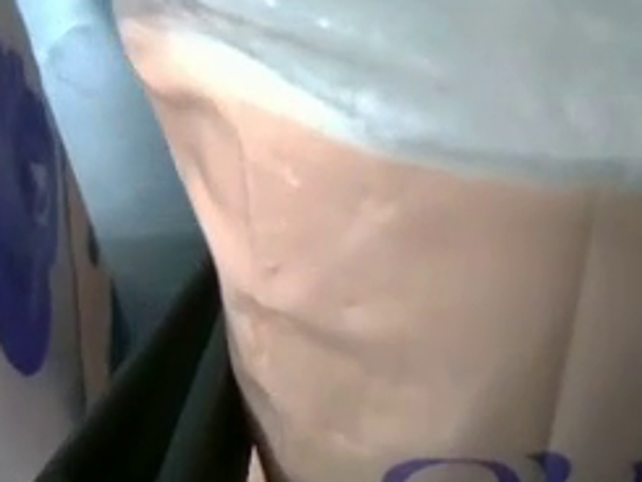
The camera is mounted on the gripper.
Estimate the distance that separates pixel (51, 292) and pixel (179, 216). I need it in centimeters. approx. 9.0 centimeters
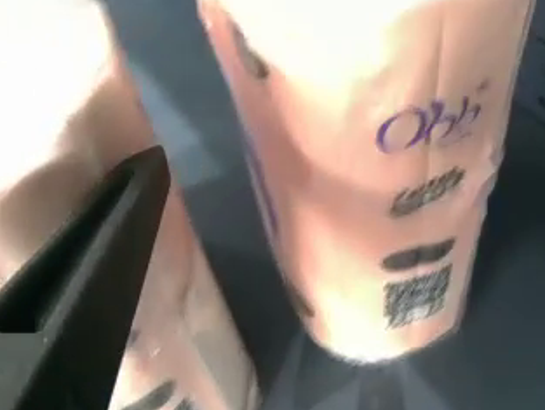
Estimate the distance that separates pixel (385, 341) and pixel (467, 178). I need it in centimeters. approx. 10.1 centimeters
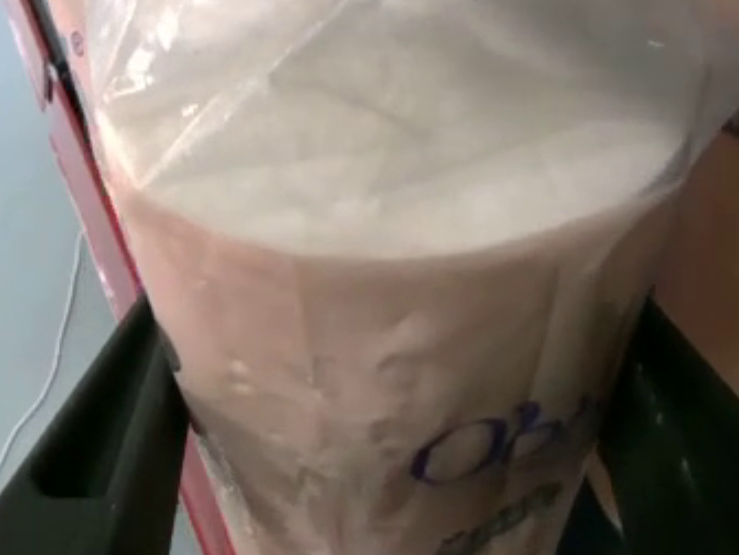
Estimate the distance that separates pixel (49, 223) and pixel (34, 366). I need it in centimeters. approx. 35.8 centimeters
